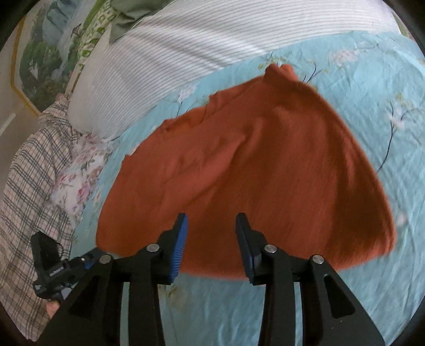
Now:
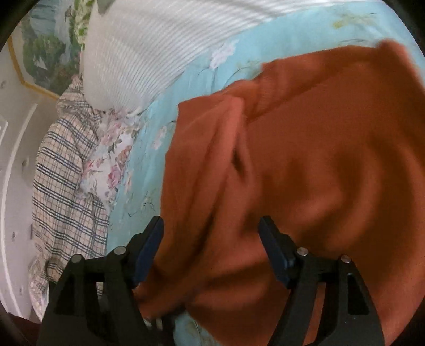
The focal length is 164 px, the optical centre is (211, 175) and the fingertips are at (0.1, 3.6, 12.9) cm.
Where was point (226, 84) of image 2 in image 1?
[186, 111]
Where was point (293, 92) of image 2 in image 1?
[224, 108]
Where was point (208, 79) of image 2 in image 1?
[175, 109]
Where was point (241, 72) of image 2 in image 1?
[197, 102]
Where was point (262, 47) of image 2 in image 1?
[213, 86]
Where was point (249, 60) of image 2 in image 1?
[204, 95]
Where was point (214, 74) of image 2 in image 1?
[179, 106]
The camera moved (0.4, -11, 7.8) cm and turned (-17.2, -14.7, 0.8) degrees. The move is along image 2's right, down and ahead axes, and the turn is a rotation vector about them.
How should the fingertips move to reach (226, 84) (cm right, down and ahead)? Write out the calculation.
Match in image 1: (186, 111)
Lens distortion: too large to triangulate
Estimated depth ~ 22.6 cm
Right of the camera ~ 2.3 cm
Down from the camera ~ -14.1 cm
From the fingertips = (right, down, depth) - fingertips = (2.3, -14.1, 22.6) - (0.1, 3.6, 12.9) = (2.2, -17.7, 9.7) cm
Would closing now pinch that exact spot? no
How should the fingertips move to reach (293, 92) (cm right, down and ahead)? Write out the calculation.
Match in image 1: (224, 108)
Lens distortion: too large to triangulate
Estimated depth ~ 12.5 cm
Right of the camera ~ 7.6 cm
Down from the camera ~ -7.7 cm
From the fingertips = (right, down, depth) - fingertips = (7.6, -7.7, 12.5) - (0.1, 3.6, 12.9) = (7.5, -11.3, -0.4) cm
Would closing now pinch that exact spot? no
